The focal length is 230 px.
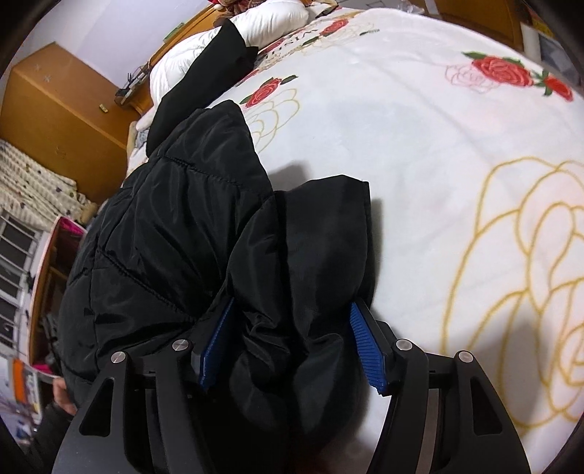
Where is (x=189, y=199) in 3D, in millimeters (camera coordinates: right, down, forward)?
(-61, -27, 124)

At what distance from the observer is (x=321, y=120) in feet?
0.69

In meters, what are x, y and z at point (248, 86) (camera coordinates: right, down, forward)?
(-0.104, -0.388, 0.444)

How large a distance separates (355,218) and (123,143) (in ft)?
5.36

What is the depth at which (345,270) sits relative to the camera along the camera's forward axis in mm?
103

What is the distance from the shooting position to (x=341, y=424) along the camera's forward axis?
3.07 inches

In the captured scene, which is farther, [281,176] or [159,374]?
[281,176]

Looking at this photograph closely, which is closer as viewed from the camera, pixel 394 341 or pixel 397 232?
pixel 394 341

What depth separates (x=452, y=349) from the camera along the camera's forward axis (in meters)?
0.07

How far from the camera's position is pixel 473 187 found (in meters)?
0.10

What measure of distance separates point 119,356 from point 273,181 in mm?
187

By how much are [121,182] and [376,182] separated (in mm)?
1776

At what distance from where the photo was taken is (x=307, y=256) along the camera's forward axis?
0.10 metres

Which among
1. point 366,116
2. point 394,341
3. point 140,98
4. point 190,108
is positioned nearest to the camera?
point 394,341

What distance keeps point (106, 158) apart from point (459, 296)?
178.5 centimetres

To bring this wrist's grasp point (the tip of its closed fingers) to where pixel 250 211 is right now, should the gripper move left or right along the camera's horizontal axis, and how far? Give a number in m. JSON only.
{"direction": "left", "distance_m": 0.022}

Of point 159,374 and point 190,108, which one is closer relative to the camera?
point 159,374

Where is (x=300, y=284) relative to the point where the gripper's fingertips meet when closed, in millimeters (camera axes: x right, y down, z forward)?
(3, -18, -28)

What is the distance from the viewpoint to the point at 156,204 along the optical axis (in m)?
0.12

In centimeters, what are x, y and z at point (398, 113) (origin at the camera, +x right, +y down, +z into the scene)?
(9.5, -11.5, 15.7)

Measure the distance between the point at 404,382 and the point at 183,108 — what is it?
0.81m

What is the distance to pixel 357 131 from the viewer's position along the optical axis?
174mm

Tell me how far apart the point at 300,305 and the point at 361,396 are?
0.183ft

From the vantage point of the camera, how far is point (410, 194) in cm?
12.3

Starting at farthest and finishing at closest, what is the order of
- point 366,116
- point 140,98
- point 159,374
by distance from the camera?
1. point 140,98
2. point 366,116
3. point 159,374

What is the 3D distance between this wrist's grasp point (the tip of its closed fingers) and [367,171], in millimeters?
107

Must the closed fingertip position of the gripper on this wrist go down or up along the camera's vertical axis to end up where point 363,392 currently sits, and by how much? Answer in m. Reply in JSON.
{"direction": "down", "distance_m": 0.035}
